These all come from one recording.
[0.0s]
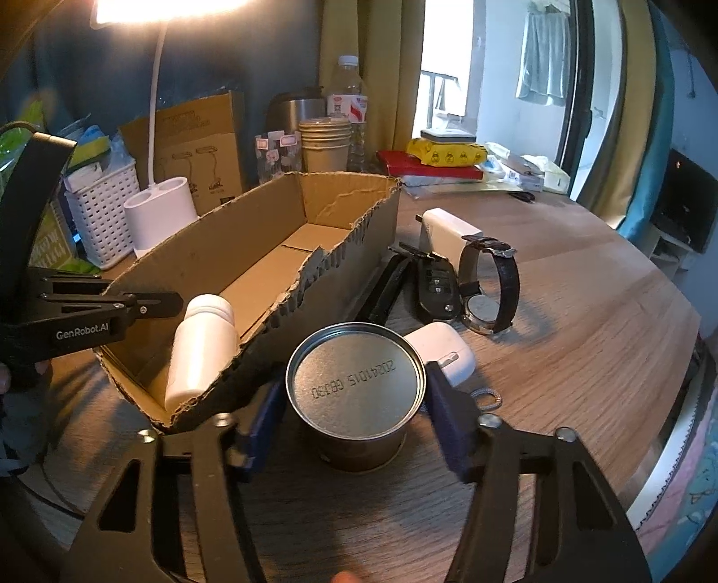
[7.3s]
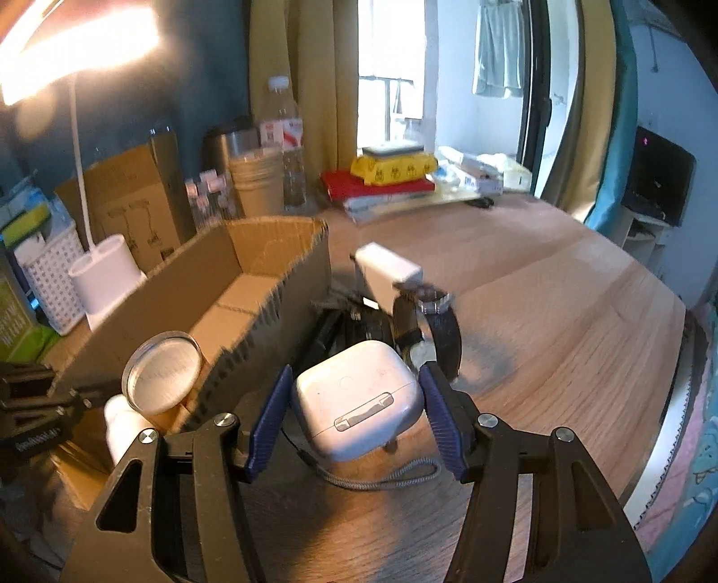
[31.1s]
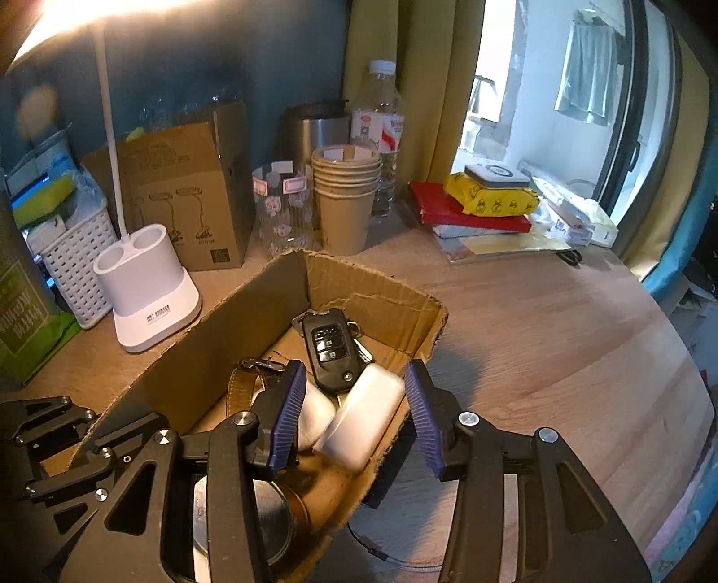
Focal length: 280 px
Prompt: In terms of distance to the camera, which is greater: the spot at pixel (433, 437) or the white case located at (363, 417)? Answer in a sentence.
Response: Looking at the spot at pixel (433, 437) and the white case located at (363, 417), the one further back is the white case located at (363, 417).

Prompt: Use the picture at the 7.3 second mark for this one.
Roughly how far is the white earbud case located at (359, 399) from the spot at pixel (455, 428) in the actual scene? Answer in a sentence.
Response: The distance separating the white earbud case located at (359, 399) and the spot at pixel (455, 428) is roughly 0.041 meters.

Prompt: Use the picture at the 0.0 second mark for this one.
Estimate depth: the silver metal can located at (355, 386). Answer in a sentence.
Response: The z-distance from the camera to the silver metal can located at (355, 386) is 0.104 meters.

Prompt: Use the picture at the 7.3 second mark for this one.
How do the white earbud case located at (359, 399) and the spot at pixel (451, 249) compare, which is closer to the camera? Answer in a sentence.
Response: Of the white earbud case located at (359, 399) and the spot at pixel (451, 249), the camera is closer to the white earbud case located at (359, 399).

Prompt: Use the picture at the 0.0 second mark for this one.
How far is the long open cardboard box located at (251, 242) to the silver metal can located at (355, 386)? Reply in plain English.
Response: Straight-line distance, the long open cardboard box located at (251, 242) to the silver metal can located at (355, 386): 0.193 meters.

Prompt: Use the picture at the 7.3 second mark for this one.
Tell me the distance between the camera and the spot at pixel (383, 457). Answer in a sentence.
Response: From where the picture was taken, the spot at pixel (383, 457) is about 0.146 meters away.

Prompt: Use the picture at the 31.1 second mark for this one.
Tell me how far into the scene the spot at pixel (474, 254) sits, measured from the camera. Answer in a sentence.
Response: In camera coordinates, the spot at pixel (474, 254) has a depth of 0.333 meters.

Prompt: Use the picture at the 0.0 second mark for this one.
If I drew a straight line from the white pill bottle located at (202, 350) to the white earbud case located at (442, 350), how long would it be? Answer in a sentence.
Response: The vector from the white pill bottle located at (202, 350) to the white earbud case located at (442, 350) has a length of 0.134 meters.

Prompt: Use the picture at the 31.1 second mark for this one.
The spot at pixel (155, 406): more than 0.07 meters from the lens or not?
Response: Yes

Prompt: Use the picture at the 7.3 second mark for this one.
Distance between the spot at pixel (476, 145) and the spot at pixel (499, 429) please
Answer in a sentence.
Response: The distance separating the spot at pixel (476, 145) and the spot at pixel (499, 429) is roughly 2.699 meters.

